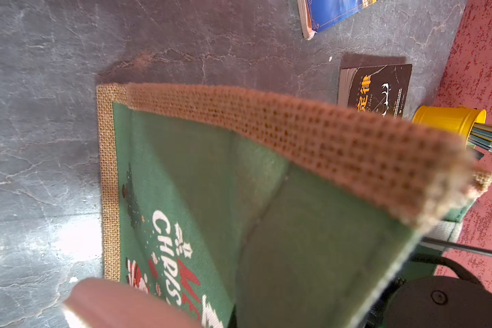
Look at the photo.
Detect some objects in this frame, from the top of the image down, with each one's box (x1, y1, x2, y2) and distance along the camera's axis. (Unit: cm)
dark brown book: [338, 64, 412, 118], 43.1 cm
yellow bucket: [413, 106, 487, 141], 49.7 cm

